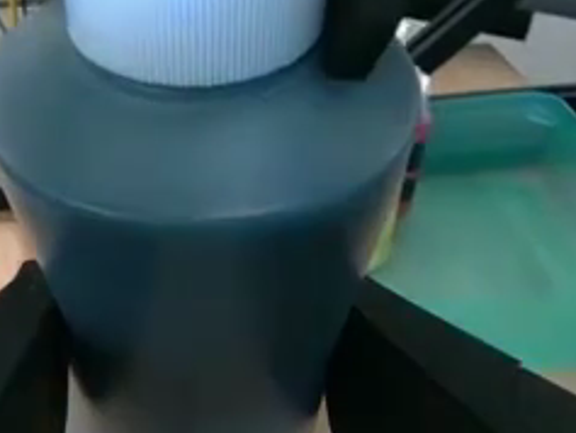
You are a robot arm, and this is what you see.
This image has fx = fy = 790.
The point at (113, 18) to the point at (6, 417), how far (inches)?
About 1.4 in apart.
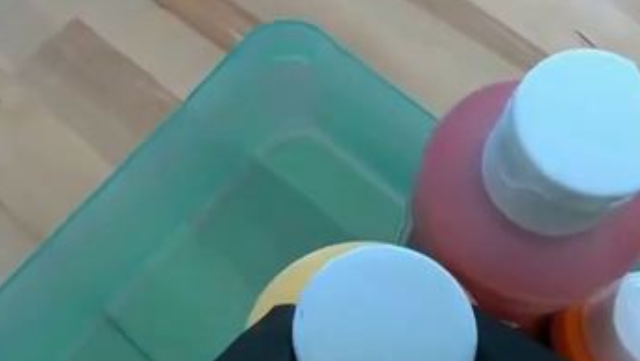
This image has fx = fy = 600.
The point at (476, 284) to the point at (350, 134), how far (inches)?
About 6.4 in apart.
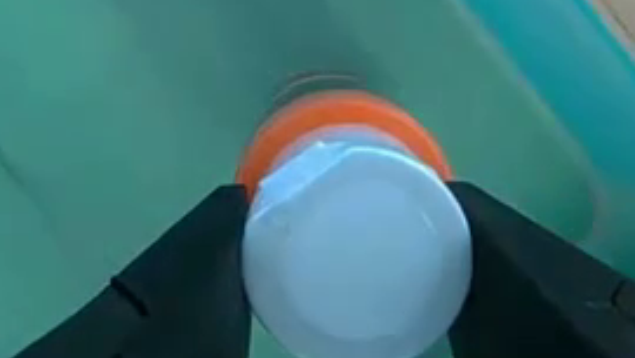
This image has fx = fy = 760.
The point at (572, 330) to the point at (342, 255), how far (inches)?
About 1.1 in apart.
